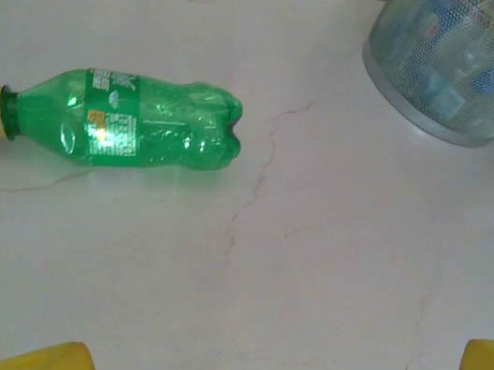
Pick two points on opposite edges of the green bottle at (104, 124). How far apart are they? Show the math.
True span ≈ 5.8 cm
Edges: (103, 165), (107, 71)
Apparent span = sqrt((107 - 103)^2 + (165 - 71)^2) = 94 px
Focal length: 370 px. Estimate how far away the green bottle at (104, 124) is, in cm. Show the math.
Distance from the camera = focal length * true span / apparent span = 370 * 5.8 / 94 = 22.8 cm
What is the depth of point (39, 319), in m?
0.199
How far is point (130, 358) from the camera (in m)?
0.205
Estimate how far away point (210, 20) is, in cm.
38.8
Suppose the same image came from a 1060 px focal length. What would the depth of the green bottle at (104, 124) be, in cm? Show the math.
Distance from the camera = focal length * true span / apparent span = 1060 * 5.8 / 94 = 65.4 cm
